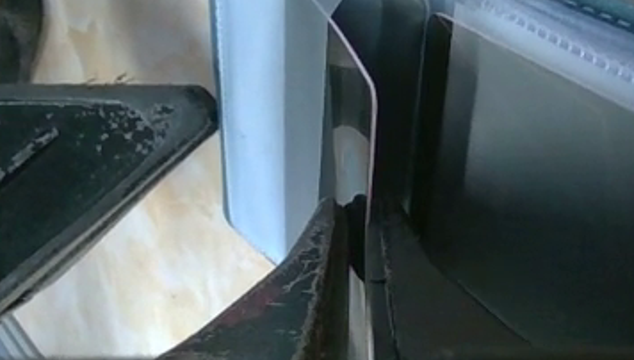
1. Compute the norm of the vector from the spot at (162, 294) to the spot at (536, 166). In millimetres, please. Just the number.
211
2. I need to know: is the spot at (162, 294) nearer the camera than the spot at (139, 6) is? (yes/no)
no
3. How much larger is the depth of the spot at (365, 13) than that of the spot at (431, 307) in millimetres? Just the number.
50
